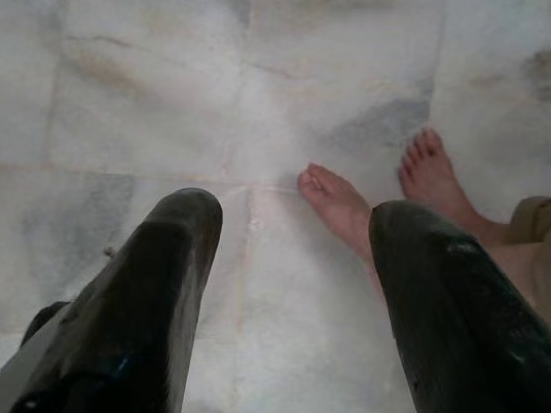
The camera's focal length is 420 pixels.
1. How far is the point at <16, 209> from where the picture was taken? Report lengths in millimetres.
Roughly 617 millimetres from the viewpoint.
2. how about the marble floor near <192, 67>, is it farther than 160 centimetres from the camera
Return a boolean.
false
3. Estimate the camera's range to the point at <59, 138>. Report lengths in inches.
Depth: 24.5 inches.
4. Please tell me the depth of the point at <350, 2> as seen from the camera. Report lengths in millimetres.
The camera is 677 millimetres from the point at <350, 2>.
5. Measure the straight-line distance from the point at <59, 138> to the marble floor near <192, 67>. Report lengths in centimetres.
Just about 23.4 centimetres.
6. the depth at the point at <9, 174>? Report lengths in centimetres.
Maybe 61.5 centimetres.
